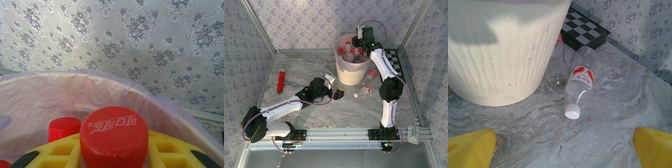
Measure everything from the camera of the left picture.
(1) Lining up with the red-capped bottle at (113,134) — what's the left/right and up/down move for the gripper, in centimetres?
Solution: Left 0.1 centimeters / up 2.7 centimeters
